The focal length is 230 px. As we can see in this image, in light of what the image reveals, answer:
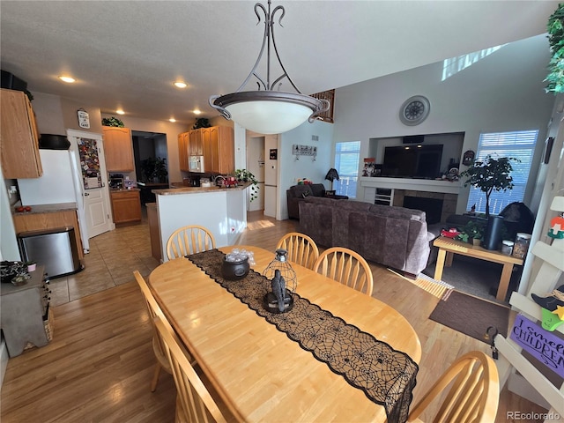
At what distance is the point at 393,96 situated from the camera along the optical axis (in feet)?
20.0

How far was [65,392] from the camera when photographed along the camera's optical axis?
1525 mm

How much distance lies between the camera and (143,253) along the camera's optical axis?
3.79m

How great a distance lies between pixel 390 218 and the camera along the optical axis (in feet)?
10.1

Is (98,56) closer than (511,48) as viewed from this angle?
Yes

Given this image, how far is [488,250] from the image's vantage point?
2744 mm

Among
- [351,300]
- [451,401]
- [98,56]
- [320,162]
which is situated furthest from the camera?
[320,162]

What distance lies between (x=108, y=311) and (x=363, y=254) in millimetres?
3194

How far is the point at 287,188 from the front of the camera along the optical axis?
20.5 feet

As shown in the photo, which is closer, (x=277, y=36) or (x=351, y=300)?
(x=351, y=300)

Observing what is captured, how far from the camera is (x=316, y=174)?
7117 mm

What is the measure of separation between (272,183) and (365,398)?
19.1ft

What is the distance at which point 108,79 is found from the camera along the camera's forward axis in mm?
3037

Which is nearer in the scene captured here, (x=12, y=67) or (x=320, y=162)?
(x=12, y=67)

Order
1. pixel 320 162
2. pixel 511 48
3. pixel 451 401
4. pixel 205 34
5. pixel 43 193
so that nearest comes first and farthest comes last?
pixel 451 401, pixel 205 34, pixel 43 193, pixel 511 48, pixel 320 162

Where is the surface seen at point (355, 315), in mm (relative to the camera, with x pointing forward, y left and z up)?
(1222, -387, -549)

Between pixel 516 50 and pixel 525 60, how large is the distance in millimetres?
258

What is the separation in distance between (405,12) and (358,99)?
5.61 metres

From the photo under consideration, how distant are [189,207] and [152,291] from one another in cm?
199

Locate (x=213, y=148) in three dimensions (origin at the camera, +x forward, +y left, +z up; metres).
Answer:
(5.06, 1.49, 1.37)

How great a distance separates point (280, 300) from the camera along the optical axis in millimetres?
1244

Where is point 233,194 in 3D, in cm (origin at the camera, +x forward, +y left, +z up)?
(400, 84, 30)

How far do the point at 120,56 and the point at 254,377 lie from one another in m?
3.06
